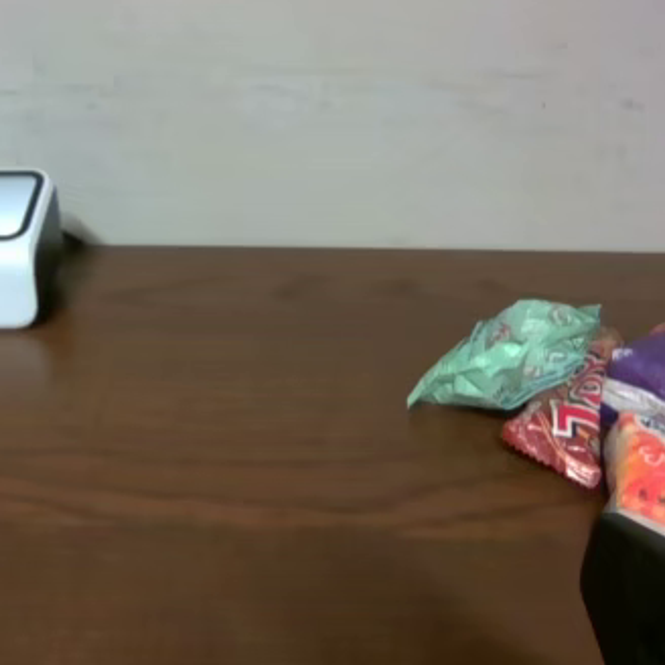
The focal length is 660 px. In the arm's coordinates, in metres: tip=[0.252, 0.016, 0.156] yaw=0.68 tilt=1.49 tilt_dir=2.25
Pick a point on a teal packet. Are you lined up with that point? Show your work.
Teal packet: pixel (520, 355)
Spot straight below the gripper: below the image
Error right in the image ≈ 0.157 m
Error up in the image ≈ 0.258 m
Image right, in the arm's axes = (cos(yaw), sin(yaw)) = (cos(0.68), sin(0.68)) = (0.778, 0.629)
Image up, in the arm's axes = (-sin(yaw), cos(yaw)) = (-0.629, 0.778)
Move = error right * image right + error up * image up = 0.157 * (0.778, 0.629) + 0.258 * (-0.629, 0.778) = (-0.040, 0.299) m
New position = tip + move = (0.252, 0.016) + (-0.040, 0.299) = (0.212, 0.315) m
Distance to move = sqrt((-0.040)^2 + 0.299^2) = 0.302 m
Lined up (within 0.02 m)? 0.302 >= 0.02, so no
